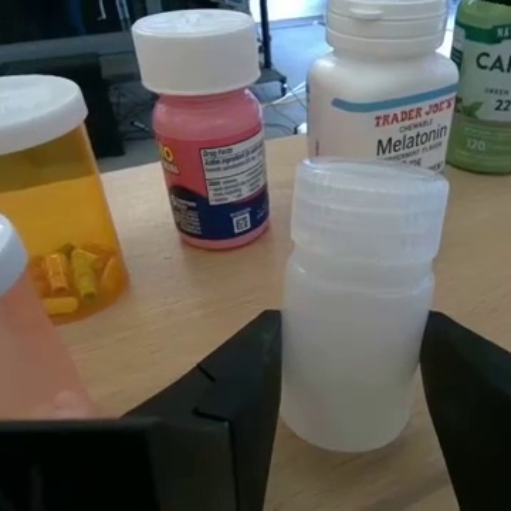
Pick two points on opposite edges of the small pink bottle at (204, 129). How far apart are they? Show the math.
Real size ≈ 3.7 cm
Edges: (156, 135), (262, 122)
Size in pixels = √((262 - 156)² + (135 - 122)²) = 107 px
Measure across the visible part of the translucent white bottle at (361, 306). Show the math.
Real size ≈ 3.2 cm
Edges: (284, 299), (428, 313)
Size in pixels = √((428 - 284)² + (313 - 299)²) = 145 px
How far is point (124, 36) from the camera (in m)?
1.971
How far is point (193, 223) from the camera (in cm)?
17.6
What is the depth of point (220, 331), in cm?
14.9
